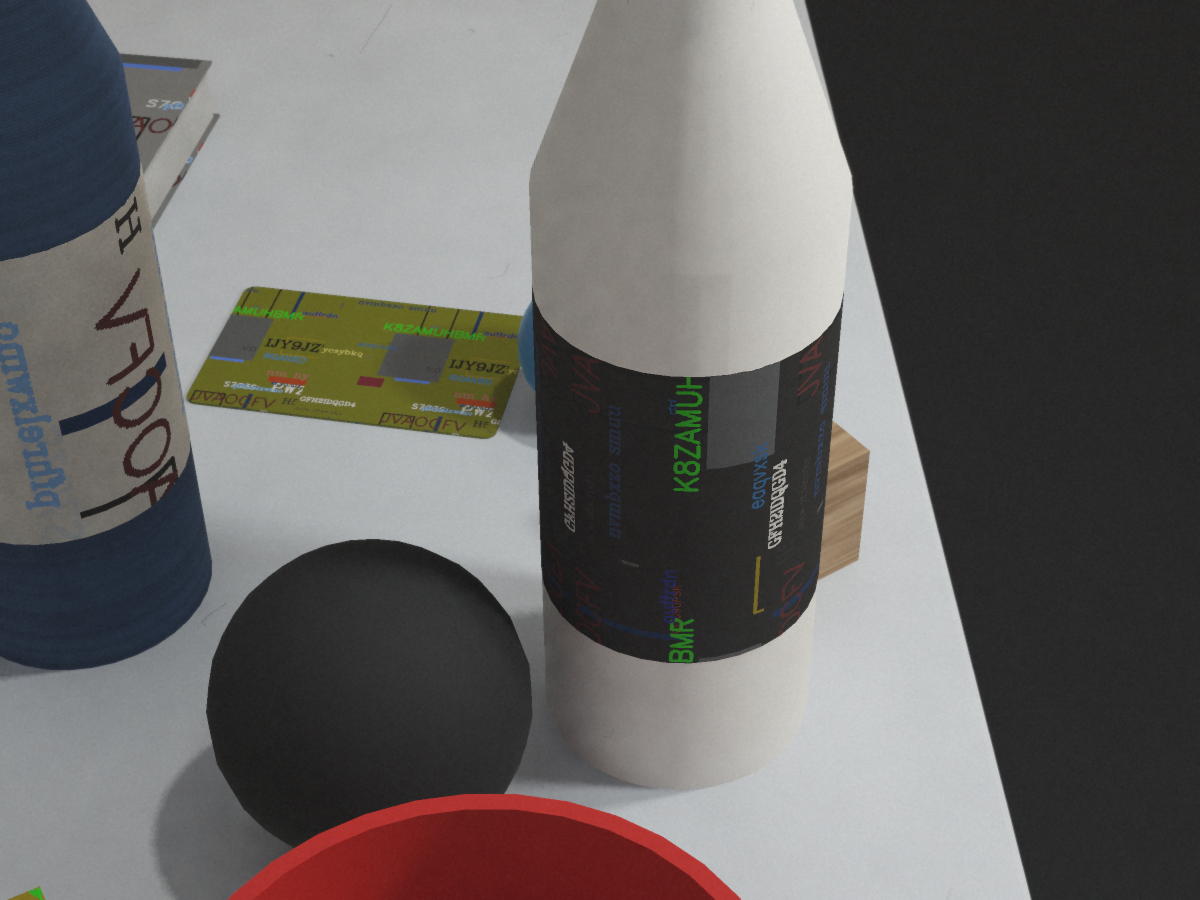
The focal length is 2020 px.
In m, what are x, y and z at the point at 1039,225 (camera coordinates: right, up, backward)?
(0.419, 0.214, -1.926)

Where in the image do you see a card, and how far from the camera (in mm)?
[363,362], 557 mm

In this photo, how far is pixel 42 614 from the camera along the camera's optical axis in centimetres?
45.8

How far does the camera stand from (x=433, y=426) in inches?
21.08

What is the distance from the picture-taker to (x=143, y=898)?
42.0 centimetres

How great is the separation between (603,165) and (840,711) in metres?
0.162

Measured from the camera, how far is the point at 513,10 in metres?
0.711

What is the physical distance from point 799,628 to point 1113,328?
1.442 meters

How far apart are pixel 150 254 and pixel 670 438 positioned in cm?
12.7

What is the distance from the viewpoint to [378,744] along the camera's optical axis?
384 mm

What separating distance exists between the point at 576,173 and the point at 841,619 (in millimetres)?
166

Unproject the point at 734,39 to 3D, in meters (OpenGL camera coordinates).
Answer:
(0.023, 0.069, -0.339)

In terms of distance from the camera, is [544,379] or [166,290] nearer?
[544,379]

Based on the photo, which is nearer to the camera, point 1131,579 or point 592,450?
point 592,450

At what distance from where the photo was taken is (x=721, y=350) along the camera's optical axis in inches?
14.31

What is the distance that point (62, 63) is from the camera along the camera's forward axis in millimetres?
386

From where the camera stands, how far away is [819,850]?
429mm

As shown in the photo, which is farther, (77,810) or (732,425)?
(77,810)
